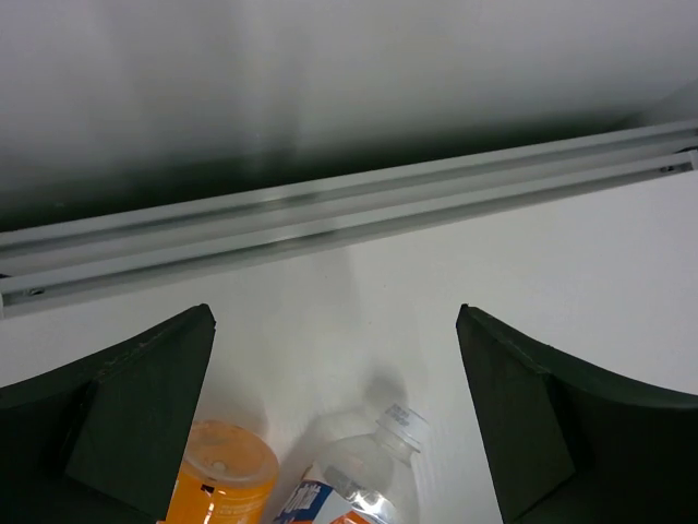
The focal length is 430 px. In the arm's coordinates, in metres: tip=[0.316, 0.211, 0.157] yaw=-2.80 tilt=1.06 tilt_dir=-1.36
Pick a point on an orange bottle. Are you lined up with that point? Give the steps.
Orange bottle: at (229, 472)
Where the gripper would land if lowered vertically: (290, 327)
Offset right in the picture ≈ -0.036 m
Offset up in the picture ≈ -0.076 m
Picture right, in the arm's axes = (cos(yaw), sin(yaw)) = (cos(-2.80), sin(-2.80)) = (-0.942, -0.335)
Picture up, in the arm's axes = (-sin(yaw), cos(yaw)) = (0.335, -0.942)
Move = offset right * picture right + offset up * picture up = -0.036 * (-0.942, -0.335) + (-0.076) * (0.335, -0.942) = (0.008, 0.084) m
Target = tip + move = (0.316, 0.211) + (0.008, 0.084) = (0.324, 0.295) m
Distance to move = sqrt(0.008^2 + 0.084^2) = 0.084 m
Lined up (within 0.02 m)? 0.084 >= 0.02, so no
